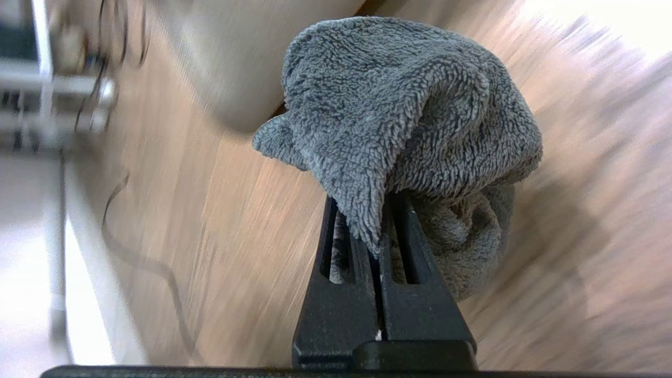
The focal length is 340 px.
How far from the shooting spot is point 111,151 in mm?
1137

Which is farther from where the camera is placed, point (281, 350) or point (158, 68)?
point (158, 68)

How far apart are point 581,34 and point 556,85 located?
3.4 cm

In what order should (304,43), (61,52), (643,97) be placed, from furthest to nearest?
(61,52) → (643,97) → (304,43)

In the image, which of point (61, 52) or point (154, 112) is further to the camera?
point (61, 52)

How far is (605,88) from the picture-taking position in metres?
0.226

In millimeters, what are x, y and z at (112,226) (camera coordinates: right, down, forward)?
(-790, 121, 1187)

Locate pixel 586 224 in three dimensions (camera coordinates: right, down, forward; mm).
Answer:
(184, 24, 248)

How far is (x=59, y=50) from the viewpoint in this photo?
4.239 ft

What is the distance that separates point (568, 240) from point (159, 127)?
83.9 centimetres

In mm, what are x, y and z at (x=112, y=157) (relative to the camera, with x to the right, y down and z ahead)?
(-753, -116, 1130)

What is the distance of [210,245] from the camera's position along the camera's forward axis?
66.3 cm

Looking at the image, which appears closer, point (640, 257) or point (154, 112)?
point (640, 257)

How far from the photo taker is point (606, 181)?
23.5 cm

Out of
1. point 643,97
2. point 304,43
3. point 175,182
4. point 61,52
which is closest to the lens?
point 304,43

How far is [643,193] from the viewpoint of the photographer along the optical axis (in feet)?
0.732

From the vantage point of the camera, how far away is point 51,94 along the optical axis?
101.5 centimetres

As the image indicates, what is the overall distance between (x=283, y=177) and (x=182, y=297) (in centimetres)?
51.2

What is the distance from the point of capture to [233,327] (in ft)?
2.087

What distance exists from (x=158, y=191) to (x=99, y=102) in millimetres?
531

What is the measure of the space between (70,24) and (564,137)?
185.5 centimetres

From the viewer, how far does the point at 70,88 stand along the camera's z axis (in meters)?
1.010

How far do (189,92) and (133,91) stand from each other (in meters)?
0.389
